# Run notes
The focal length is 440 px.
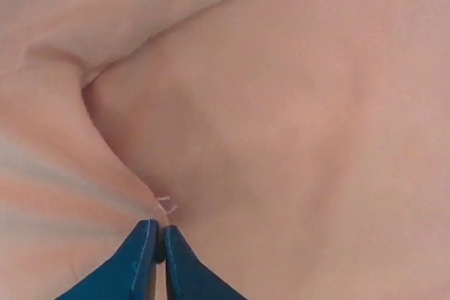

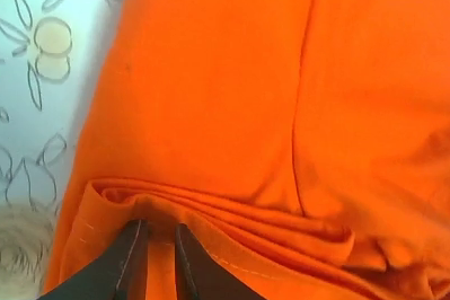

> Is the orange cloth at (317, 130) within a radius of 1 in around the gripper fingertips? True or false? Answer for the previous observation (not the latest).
false
